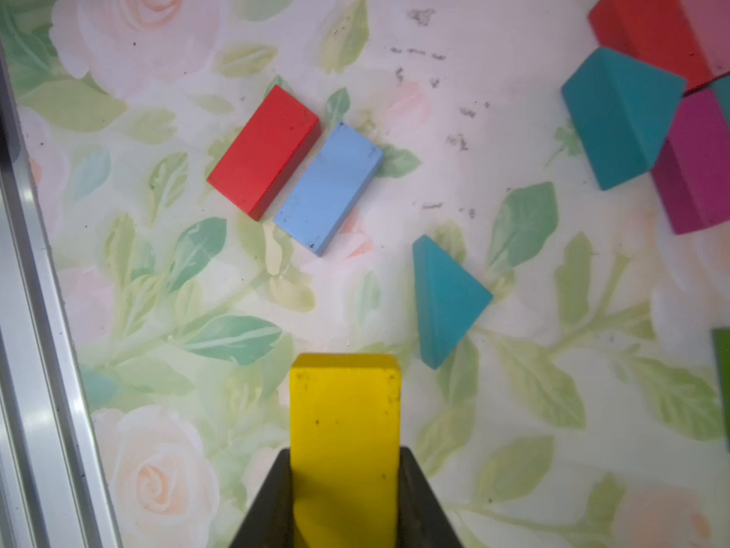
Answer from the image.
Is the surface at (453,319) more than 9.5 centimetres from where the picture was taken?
Yep.
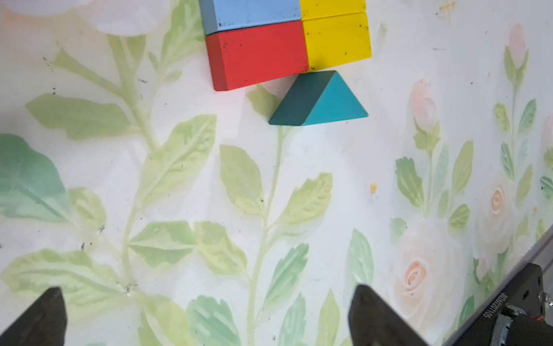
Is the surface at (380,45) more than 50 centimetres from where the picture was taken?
Nope.
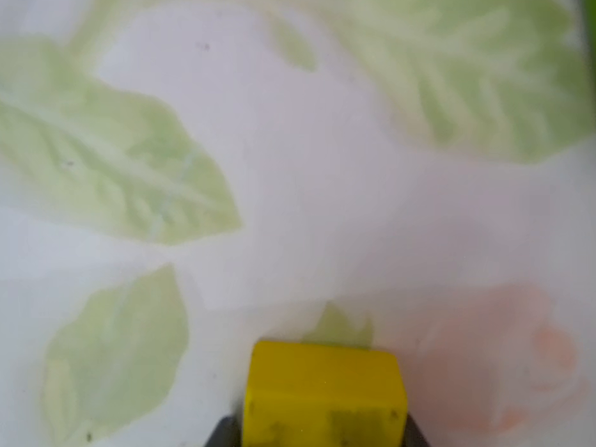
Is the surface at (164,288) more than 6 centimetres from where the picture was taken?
Yep.
